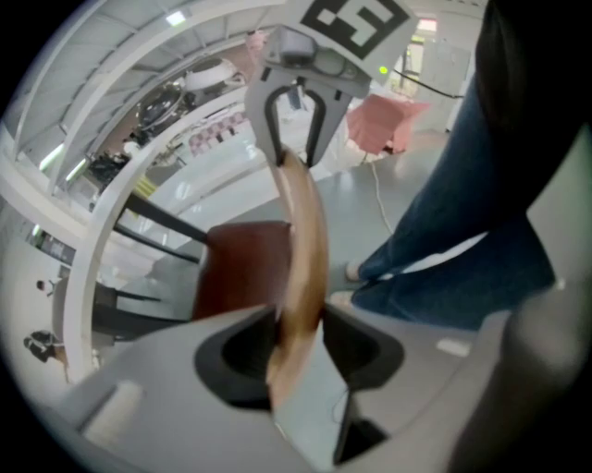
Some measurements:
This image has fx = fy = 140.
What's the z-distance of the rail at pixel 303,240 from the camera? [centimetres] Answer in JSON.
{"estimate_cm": 11.1}

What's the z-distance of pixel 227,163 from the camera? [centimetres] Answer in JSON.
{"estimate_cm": 86.5}

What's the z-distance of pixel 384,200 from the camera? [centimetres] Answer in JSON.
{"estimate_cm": 94.0}

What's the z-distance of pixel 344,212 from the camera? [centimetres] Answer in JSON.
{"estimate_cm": 95.0}

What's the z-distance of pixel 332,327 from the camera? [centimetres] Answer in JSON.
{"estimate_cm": 8.2}

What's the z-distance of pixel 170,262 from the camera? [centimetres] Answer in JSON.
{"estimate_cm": 96.6}

